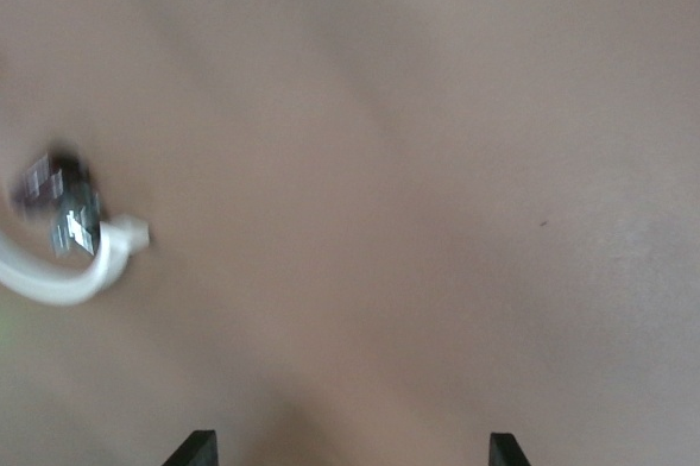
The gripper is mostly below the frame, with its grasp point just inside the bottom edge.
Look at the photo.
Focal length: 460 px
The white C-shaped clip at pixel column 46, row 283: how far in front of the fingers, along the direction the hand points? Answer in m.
0.248 meters
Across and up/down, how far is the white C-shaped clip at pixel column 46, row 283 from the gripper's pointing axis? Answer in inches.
Left: 11.4 inches and up: 1.6 inches
